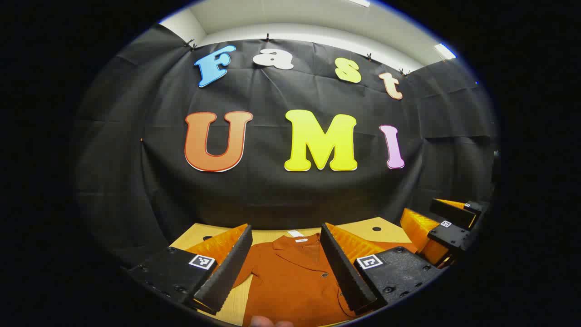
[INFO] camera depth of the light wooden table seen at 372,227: 59.2 cm
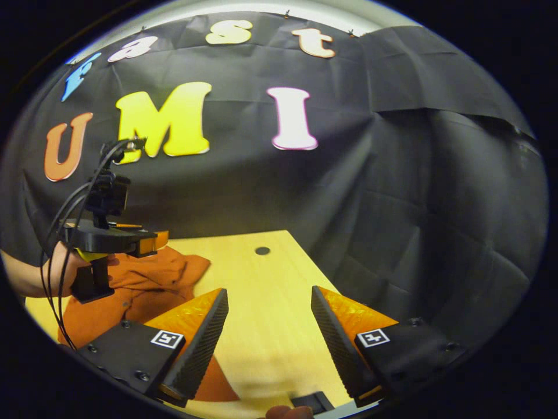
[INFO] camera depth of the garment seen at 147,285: 42.5 cm
